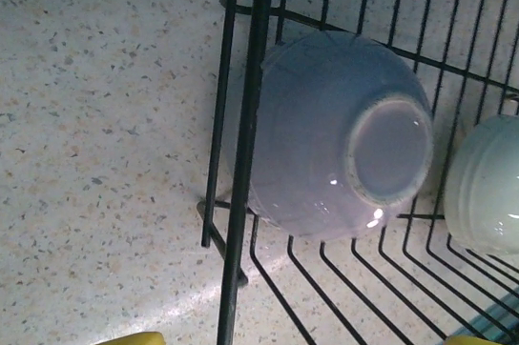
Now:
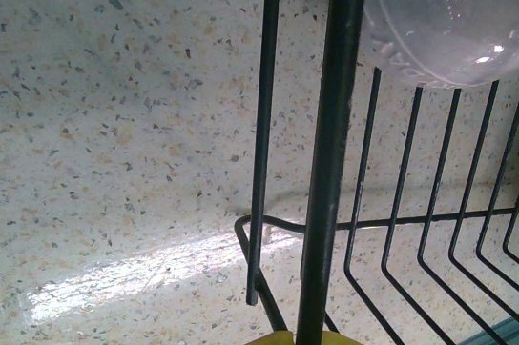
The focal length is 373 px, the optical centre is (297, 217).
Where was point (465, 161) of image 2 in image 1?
hidden
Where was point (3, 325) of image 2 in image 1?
out of view
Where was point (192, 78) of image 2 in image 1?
[158, 215]
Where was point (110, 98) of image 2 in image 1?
[101, 243]
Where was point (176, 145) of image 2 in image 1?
[154, 263]
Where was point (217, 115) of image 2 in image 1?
[180, 236]
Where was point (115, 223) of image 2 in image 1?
[116, 328]
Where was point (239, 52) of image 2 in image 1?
[190, 189]
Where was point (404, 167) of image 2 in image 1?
hidden
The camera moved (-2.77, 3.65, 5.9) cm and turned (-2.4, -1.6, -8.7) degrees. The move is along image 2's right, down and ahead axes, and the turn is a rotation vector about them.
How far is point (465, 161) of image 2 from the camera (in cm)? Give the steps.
In image 1: hidden, so can't triangulate
Depth ≈ 23.8 cm
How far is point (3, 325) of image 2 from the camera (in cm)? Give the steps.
In image 1: out of view, so can't triangulate
Depth ≈ 15.5 cm
